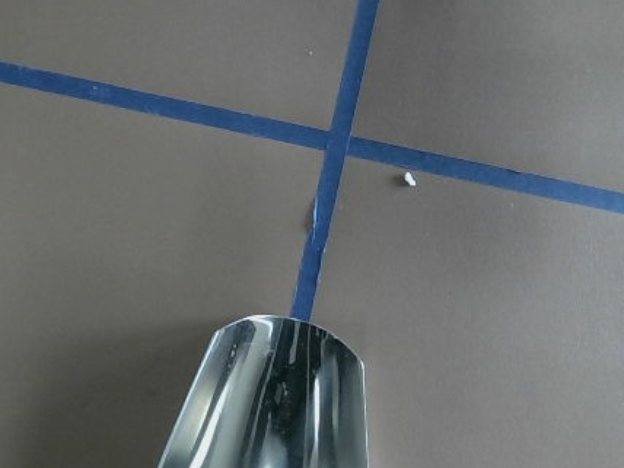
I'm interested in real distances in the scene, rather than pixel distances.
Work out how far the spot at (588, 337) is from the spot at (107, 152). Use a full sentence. Taking depth into account, the spot at (588, 337) and the spot at (107, 152) are 0.253 meters apart.
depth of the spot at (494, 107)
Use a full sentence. The image puts the spot at (494, 107) at a depth of 0.342 meters.
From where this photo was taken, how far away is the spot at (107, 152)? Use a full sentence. Measured from the camera, the spot at (107, 152) is 0.332 meters away.
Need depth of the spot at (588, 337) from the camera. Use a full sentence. The image puts the spot at (588, 337) at a depth of 0.332 meters.
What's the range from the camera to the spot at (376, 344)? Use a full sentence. The image puts the spot at (376, 344) at a depth of 0.328 meters.
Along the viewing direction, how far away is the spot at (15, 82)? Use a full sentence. The spot at (15, 82) has a depth from the camera of 0.334 meters.
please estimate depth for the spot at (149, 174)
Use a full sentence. The estimated depth of the spot at (149, 174) from the camera is 0.332 meters.
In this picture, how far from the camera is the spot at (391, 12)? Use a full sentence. The spot at (391, 12) has a depth from the camera of 0.345 meters.
